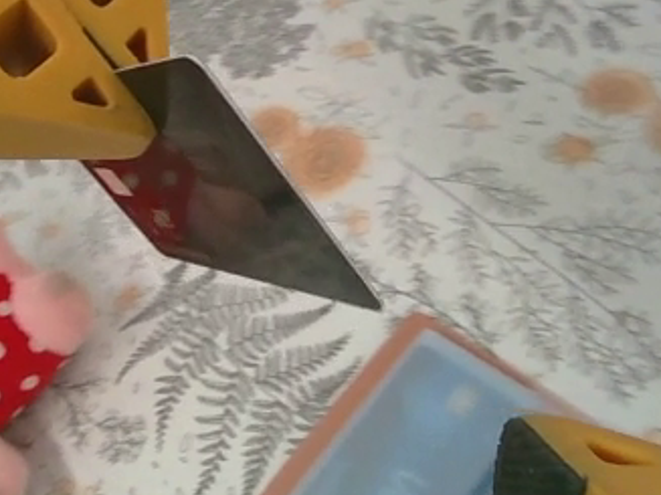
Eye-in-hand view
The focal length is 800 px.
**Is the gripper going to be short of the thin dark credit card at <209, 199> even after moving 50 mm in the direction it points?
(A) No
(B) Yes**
B

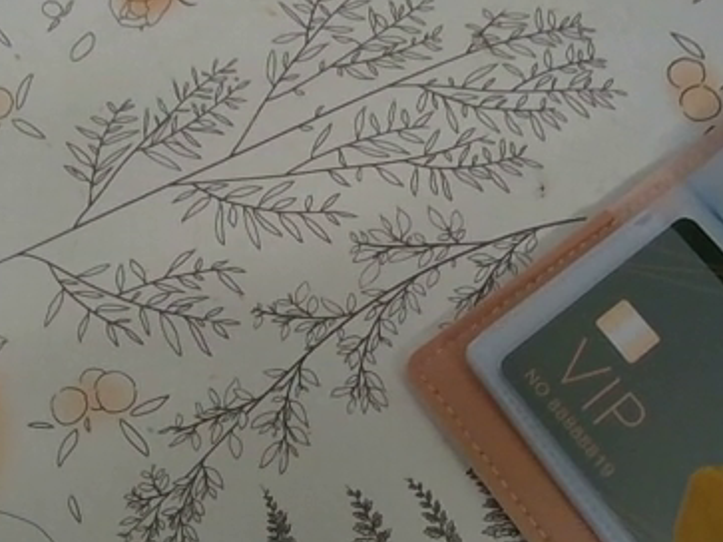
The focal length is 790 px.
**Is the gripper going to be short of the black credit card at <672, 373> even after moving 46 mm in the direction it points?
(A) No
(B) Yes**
B

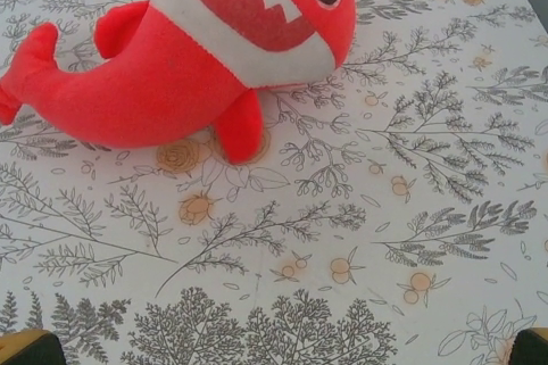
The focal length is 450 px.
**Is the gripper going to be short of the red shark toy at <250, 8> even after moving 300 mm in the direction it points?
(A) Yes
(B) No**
B

